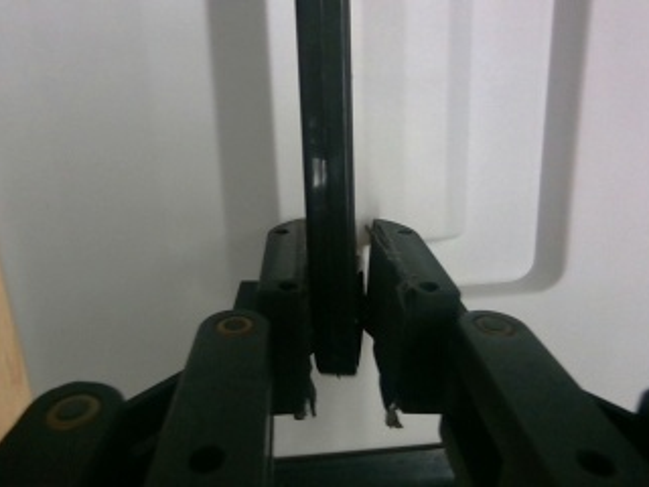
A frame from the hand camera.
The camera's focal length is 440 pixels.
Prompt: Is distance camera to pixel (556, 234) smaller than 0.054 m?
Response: No

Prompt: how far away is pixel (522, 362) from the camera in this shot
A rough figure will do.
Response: I'd say 0.07 m.

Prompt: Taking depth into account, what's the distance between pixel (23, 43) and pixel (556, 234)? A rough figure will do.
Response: The distance is about 0.14 m.

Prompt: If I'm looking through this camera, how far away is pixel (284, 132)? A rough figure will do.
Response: 0.11 m, roughly.

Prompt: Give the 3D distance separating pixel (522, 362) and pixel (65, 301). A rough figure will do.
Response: About 0.11 m apart.

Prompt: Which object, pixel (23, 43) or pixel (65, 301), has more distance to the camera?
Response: It would be pixel (65, 301).

